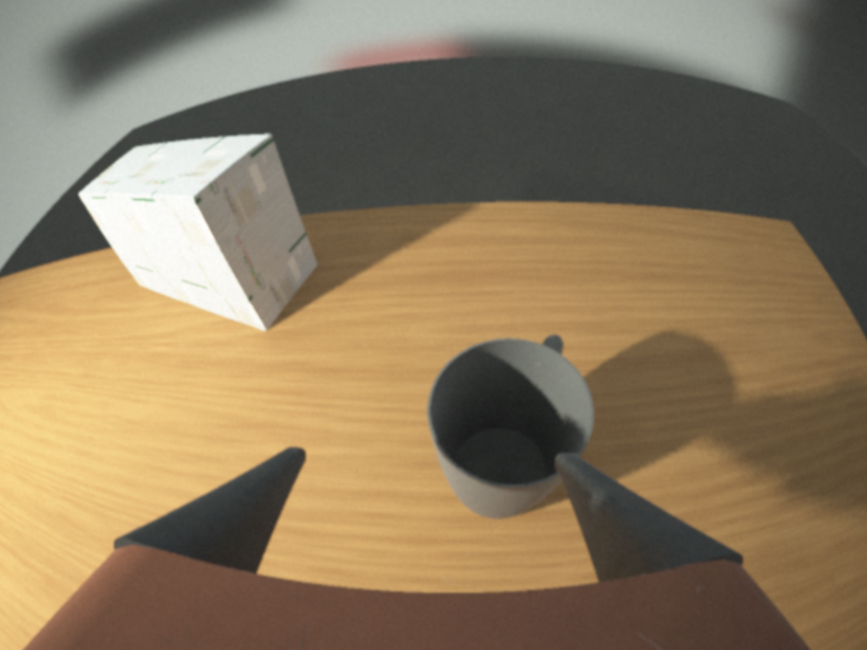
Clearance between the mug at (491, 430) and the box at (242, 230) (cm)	18.7
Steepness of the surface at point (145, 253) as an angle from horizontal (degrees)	90
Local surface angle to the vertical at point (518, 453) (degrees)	90
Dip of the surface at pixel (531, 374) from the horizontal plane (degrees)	88
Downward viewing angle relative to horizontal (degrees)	51
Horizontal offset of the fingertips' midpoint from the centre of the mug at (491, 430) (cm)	4.5
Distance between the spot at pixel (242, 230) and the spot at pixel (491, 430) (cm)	22.6
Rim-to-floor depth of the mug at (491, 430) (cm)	8.6
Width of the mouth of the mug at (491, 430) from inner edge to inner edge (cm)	6.9
